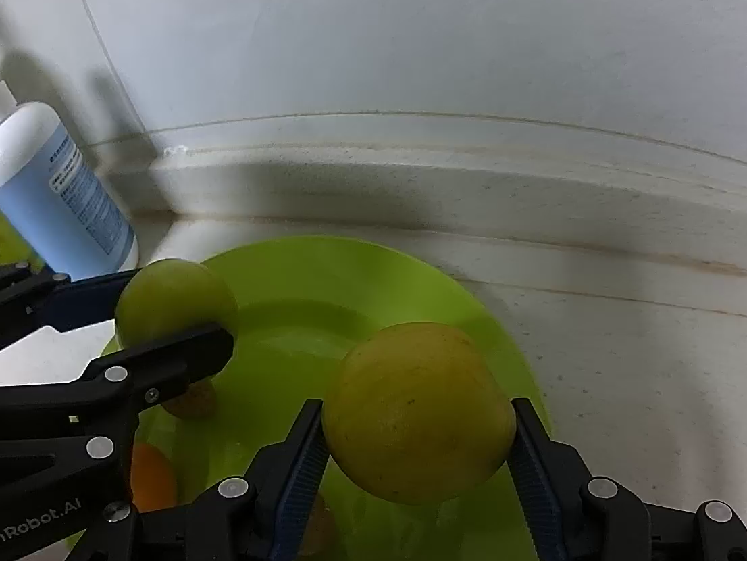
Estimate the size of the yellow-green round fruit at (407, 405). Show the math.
Physical size: about 4.5 cm
Opposite edges: (366, 340), (464, 493)
Size in pixels = sqrt((464 - 366)^2 + (493 - 340)^2) = 182 px
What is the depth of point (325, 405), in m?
0.10
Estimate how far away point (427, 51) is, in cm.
15.4
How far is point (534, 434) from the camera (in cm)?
9.5
